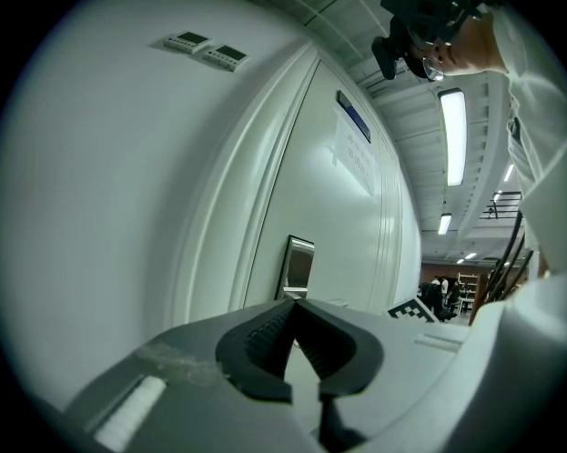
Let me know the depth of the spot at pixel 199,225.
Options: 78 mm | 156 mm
156 mm

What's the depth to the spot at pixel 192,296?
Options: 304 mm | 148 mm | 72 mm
148 mm

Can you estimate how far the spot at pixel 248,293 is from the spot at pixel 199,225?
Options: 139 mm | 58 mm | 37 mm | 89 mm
139 mm

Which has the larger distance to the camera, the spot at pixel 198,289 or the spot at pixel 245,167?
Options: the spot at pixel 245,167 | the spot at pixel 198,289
the spot at pixel 245,167

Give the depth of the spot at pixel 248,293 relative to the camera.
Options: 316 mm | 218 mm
218 mm

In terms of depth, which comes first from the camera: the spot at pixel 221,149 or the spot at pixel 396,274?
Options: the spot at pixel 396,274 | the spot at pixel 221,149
the spot at pixel 221,149

